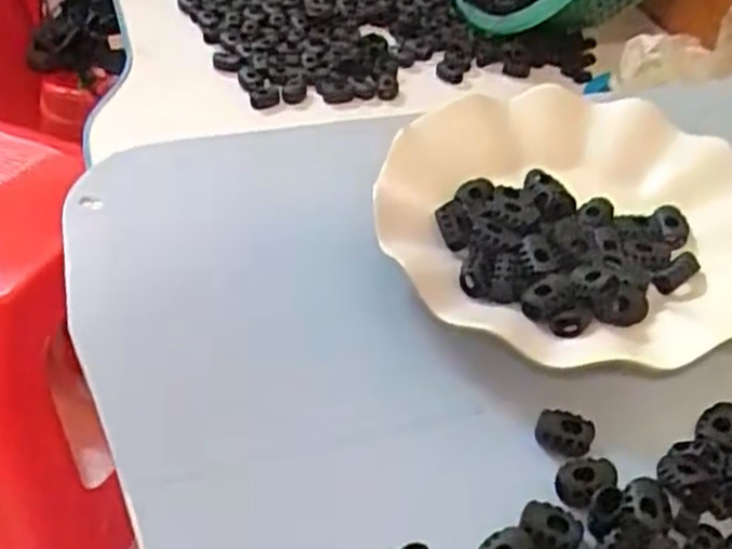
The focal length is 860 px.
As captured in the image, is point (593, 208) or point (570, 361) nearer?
point (570, 361)

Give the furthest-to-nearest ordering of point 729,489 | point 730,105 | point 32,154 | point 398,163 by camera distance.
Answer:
point 32,154
point 730,105
point 398,163
point 729,489

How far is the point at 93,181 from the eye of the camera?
40.6 cm

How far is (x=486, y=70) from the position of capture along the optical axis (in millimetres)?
653

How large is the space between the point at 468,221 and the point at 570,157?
0.081m

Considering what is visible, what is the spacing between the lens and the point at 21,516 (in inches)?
34.57

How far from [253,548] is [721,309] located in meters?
0.350

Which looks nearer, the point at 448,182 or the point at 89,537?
the point at 448,182

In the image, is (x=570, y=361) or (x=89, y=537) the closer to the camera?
(x=570, y=361)

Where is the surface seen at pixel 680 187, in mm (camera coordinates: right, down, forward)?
(154, -43, 415)

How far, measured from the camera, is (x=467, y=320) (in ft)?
1.118

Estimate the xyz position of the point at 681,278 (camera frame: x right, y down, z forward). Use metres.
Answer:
(0.139, 0.002, 0.373)

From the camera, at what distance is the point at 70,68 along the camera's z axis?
1.094 m

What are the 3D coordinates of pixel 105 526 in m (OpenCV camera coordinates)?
(-0.264, 0.256, 0.888)

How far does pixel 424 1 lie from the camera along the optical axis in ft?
2.351

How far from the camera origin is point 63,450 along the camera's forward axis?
0.858 metres

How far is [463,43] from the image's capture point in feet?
2.151

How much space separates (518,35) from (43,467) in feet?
2.000

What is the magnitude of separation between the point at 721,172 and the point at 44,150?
67.8 cm

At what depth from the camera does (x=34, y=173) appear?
839mm

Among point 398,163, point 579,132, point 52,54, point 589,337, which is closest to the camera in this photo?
point 589,337

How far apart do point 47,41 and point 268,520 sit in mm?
776

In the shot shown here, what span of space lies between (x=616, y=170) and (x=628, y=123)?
25 mm
